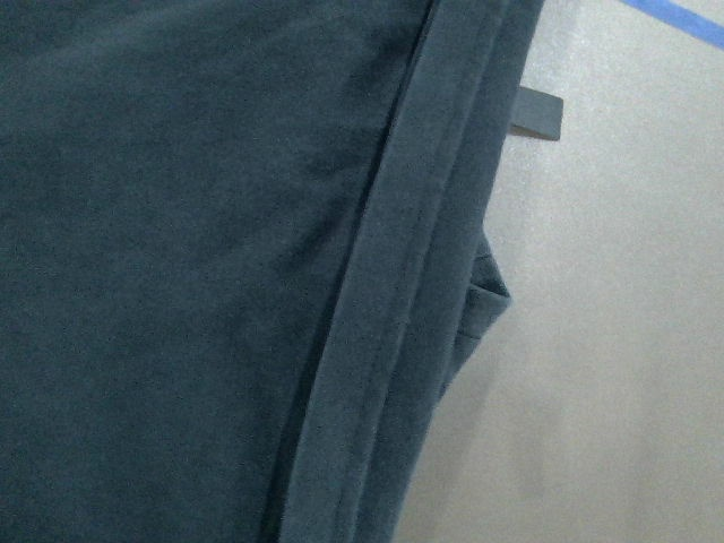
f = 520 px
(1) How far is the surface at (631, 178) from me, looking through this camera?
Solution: Around 192 millimetres.
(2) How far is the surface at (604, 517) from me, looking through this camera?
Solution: Around 171 millimetres.
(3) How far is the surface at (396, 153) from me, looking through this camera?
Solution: Around 169 millimetres.
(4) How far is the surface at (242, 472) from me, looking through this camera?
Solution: Around 150 millimetres.
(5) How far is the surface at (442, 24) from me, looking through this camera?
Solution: Around 178 millimetres.
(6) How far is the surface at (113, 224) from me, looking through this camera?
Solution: Around 155 millimetres.
